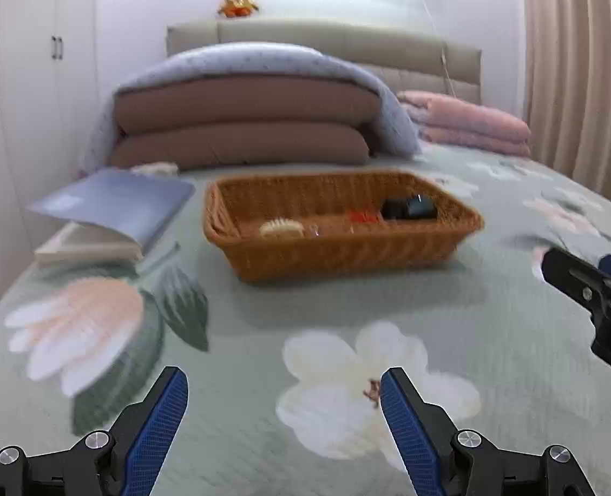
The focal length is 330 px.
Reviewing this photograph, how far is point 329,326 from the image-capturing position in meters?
0.27

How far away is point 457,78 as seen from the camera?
1.75 m

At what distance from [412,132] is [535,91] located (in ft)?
5.77

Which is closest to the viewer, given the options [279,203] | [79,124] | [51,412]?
[51,412]

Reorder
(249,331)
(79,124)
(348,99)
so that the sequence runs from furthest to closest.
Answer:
(79,124) → (348,99) → (249,331)

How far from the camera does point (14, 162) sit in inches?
36.18

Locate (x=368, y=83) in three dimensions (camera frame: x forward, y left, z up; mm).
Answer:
(748, -158, 411)

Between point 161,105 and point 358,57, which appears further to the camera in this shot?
point 358,57

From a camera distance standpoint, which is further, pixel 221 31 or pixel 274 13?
pixel 274 13

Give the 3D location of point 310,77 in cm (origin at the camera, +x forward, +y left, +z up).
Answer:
(72.2, -1.6, 40.6)

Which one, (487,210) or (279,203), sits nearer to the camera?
(279,203)

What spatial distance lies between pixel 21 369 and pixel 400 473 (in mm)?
297

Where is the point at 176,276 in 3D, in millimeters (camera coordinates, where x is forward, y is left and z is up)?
(324, 132, -27)

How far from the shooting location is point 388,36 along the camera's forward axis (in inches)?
63.03

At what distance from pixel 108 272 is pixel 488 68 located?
2501 millimetres

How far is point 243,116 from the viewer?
2.318 ft

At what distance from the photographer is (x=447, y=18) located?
167.7cm

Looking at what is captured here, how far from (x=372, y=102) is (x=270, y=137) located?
27.1 cm

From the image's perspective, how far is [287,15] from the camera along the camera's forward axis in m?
1.62

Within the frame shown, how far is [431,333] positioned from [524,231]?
35.9 centimetres

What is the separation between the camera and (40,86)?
3.371 ft

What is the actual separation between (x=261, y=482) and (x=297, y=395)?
0.218 feet

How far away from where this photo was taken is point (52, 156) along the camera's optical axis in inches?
47.41
